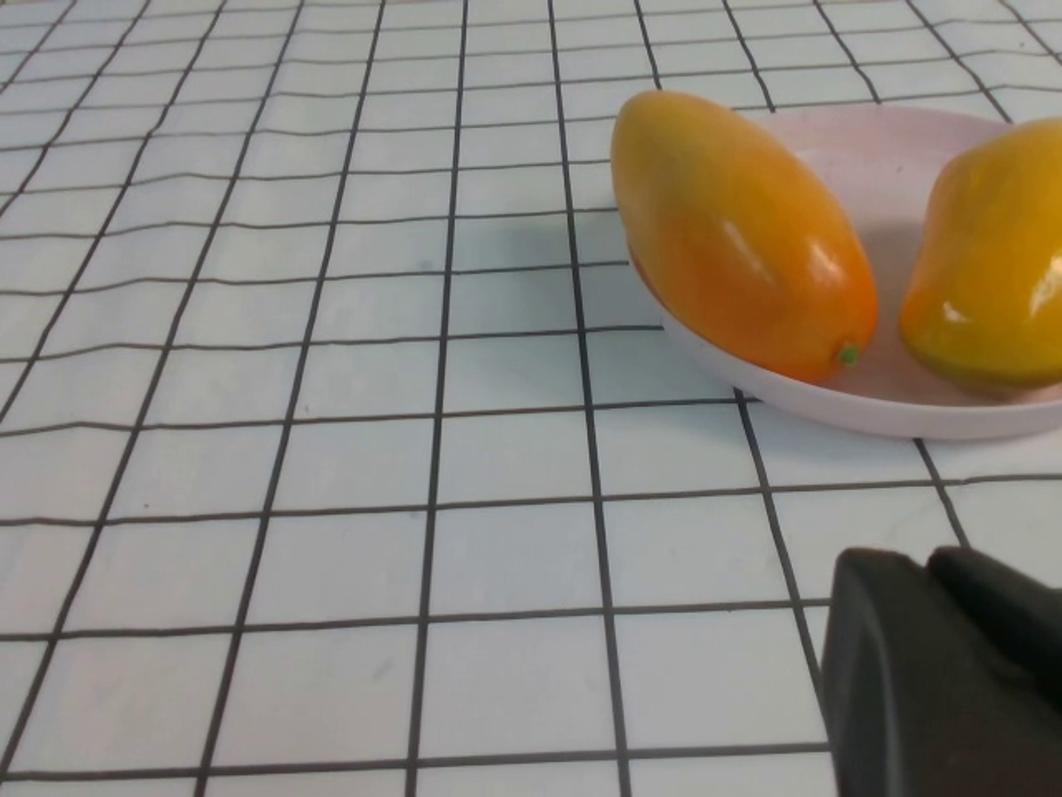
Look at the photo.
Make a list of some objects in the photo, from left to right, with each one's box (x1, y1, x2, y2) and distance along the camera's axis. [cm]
1. orange mango: [611, 91, 878, 382], 28.8 cm
2. pink plate: [657, 106, 1062, 440], 39.6 cm
3. orange mango: [899, 118, 1062, 394], 27.1 cm

